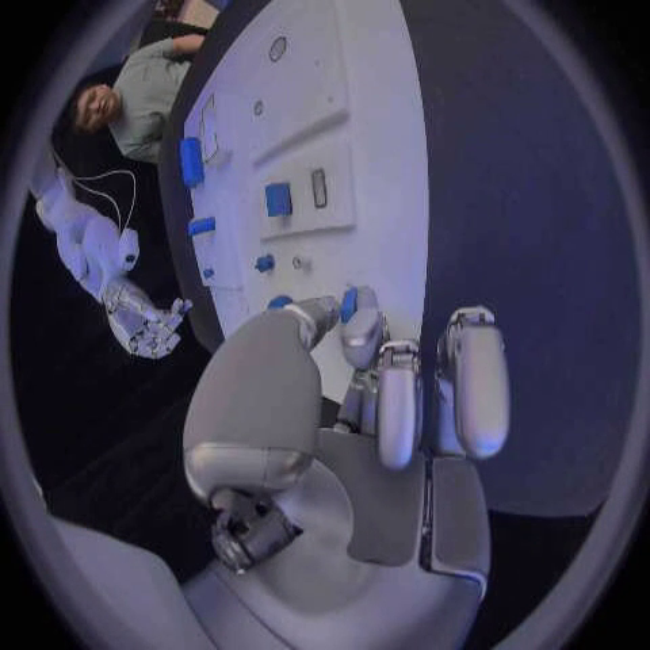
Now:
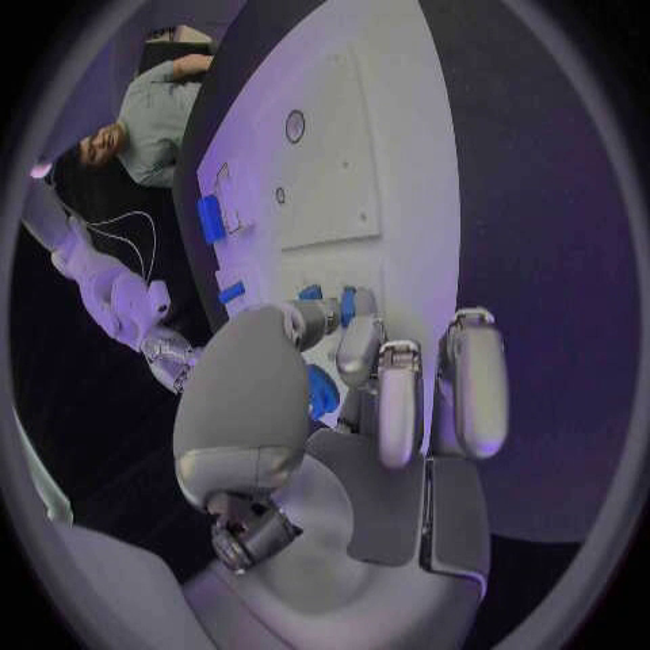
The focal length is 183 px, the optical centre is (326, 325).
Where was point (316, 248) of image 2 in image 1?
[286, 148]
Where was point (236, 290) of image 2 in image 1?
[206, 224]
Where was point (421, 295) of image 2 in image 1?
[392, 164]
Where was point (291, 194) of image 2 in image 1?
[268, 105]
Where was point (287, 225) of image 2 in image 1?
[261, 133]
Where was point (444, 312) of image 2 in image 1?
[419, 177]
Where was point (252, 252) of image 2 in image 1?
[226, 180]
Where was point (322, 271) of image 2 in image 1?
[291, 167]
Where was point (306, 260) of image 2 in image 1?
[277, 164]
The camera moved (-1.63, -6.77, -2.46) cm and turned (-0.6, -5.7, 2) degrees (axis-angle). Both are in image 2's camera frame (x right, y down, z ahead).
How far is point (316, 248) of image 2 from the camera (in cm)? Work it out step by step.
Match in image 1: (286, 148)
Lens distortion: too large to triangulate
Depth ~ 15.2 cm
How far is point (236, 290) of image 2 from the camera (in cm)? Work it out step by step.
Match in image 1: (206, 224)
Lens distortion: too large to triangulate
Depth ~ 23.7 cm
